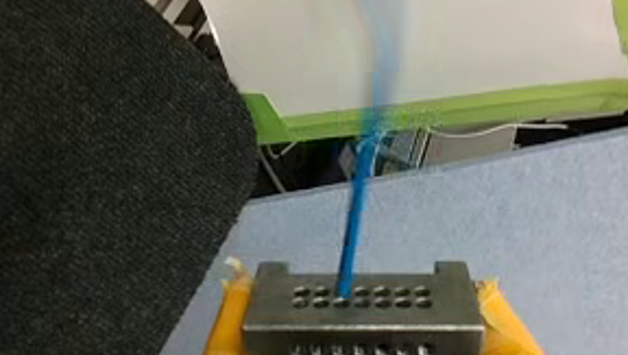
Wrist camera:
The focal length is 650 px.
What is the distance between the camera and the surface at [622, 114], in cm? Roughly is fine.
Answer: ~38 centimeters.
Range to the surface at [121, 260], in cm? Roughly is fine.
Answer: ~40 centimeters.
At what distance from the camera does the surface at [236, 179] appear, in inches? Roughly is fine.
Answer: ~18 inches.
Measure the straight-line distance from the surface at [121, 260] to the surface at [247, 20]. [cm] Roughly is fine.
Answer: ~17 centimeters.
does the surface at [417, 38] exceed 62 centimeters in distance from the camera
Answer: No.
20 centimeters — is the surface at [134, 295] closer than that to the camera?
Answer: No.
